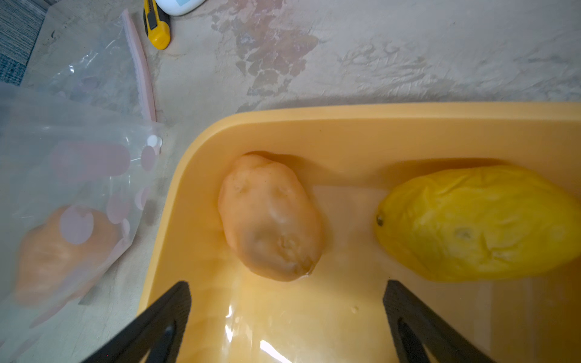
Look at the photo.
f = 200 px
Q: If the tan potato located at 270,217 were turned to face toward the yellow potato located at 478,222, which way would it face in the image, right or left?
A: right
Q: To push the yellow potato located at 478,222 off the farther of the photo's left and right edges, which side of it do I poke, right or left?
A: right
